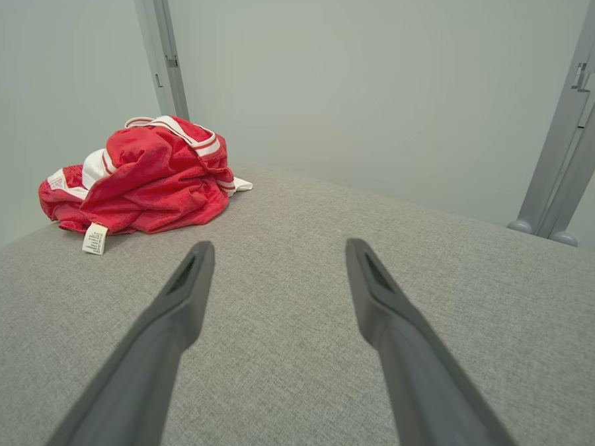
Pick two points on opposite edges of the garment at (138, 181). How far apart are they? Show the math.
Physical size ≈ 13.4 cm
Endpoints: (108, 138), (172, 229)
Size in the image = √((172 − 108)² + (229 − 138)²) = 111 px
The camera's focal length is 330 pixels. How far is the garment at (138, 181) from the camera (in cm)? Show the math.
Distance = focal length × physical size / size in the image = 330 × 13.4 / 111 = 39.8 cm
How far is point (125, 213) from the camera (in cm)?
37.0
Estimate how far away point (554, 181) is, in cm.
52.7
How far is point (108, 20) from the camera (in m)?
0.807
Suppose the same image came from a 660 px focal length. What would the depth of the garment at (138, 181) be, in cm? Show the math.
Distance = focal length × physical size / size in the image = 660 × 13.4 / 111 = 79.7 cm
